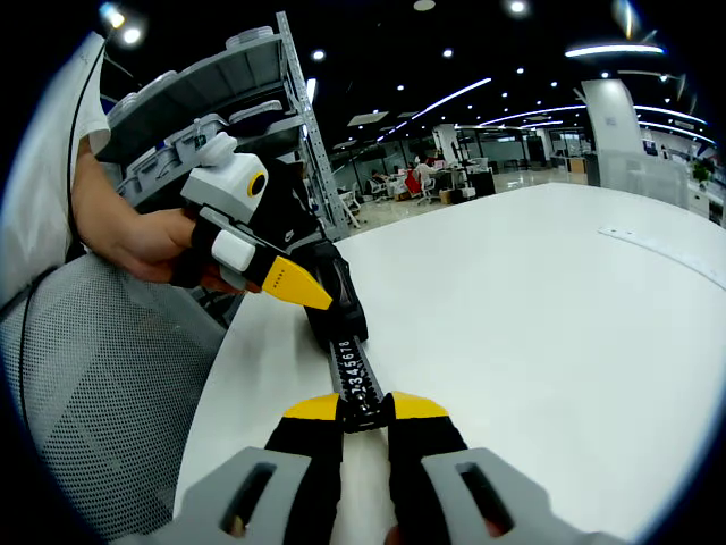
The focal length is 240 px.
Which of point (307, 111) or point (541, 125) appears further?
point (541, 125)

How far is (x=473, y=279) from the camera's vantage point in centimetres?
24.7

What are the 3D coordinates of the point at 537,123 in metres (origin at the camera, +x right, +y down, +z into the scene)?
(4.650, -4.314, 4.256)

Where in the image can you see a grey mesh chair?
(92, 387)

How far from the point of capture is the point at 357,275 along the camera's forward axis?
0.354 meters

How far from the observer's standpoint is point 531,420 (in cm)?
9.2

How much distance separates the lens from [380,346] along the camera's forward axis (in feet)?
0.637

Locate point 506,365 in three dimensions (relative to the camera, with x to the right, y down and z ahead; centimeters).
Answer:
(9.3, 5.7, 13.5)

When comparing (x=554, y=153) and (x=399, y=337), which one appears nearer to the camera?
(x=399, y=337)

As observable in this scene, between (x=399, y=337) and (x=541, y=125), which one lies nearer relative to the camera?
(x=399, y=337)

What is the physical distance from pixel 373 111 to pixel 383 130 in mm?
921

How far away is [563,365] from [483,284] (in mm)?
131

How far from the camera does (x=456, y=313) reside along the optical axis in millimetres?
204

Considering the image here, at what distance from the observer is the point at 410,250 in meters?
0.392

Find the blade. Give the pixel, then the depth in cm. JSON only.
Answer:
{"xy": [353, 380], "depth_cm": 12.9}

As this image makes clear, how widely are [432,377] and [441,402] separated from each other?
0.023m

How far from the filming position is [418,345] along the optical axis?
18.2 cm

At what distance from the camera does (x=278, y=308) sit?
323 mm

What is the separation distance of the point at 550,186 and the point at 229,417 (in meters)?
1.040

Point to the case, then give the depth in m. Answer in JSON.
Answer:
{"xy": [345, 320], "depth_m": 0.181}
